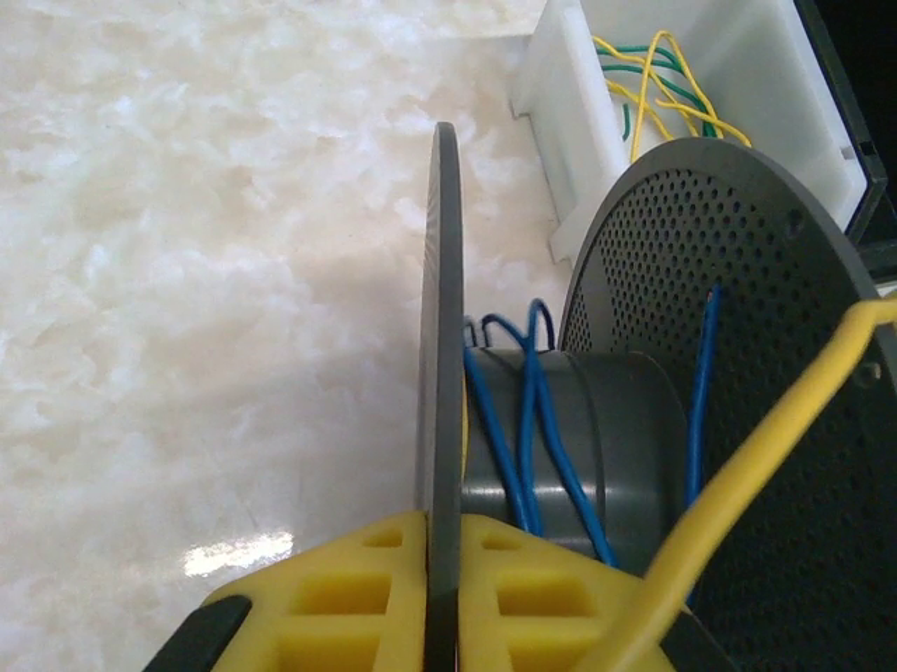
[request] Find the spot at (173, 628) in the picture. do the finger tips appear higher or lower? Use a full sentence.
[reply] The finger tips are higher in the picture.
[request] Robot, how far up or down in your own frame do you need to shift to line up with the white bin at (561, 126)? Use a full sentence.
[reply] In the eye-in-hand camera, the up/down gap between the gripper's aim and the white bin at (561, 126) is 48 mm up.
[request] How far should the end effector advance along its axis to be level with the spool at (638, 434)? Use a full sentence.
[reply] In the gripper's forward direction, the gap from the tips to the spool at (638, 434) measures 40 mm.
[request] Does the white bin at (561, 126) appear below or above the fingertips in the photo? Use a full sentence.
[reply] The white bin at (561, 126) appears above the fingertips in the photo.
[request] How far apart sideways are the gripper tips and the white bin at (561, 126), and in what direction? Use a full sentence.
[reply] The horizontal offset in the image from the tool tip to the white bin at (561, 126) is 57 mm right.
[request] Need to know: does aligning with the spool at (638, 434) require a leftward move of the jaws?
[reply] no
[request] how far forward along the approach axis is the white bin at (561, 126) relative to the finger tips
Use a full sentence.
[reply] Counting only the direction the gripper points, the white bin at (561, 126) is ahead of the jaw tips by 219 mm.
